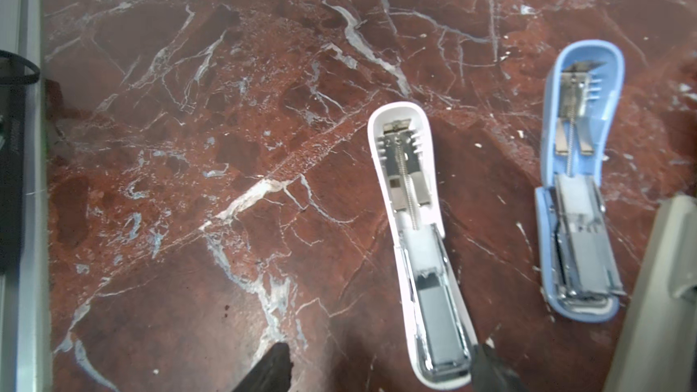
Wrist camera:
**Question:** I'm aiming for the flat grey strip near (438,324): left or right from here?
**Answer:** Right

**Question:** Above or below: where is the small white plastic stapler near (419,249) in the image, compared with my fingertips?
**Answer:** Above

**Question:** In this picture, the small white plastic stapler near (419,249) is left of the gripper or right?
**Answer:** Right

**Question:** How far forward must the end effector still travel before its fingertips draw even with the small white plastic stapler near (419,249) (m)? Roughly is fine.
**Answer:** 0.04 m

